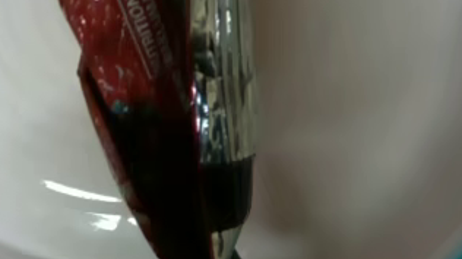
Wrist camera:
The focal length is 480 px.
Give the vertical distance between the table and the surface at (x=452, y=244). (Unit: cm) roughly 0.0 cm
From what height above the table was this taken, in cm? roughly 11.3 cm
